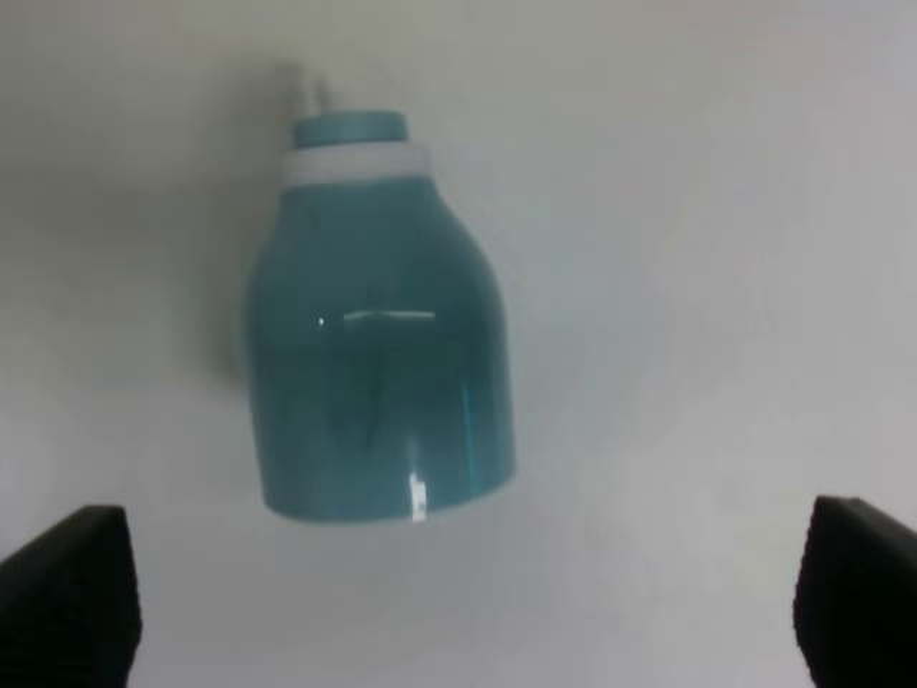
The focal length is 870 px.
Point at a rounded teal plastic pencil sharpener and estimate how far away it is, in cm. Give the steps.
Pixel: (376, 373)
Endpoints: (361, 110), (388, 517)
Apparent size = sqrt((388 - 361)**2 + (517 - 110)**2) = 408 px
Actual size ~ 8.8 cm
Depth = focal length * actual size / apparent size = 870 * 8.8 / 408 = 18.8 cm
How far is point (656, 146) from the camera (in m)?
0.270
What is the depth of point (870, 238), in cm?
27.9
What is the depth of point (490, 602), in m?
0.278
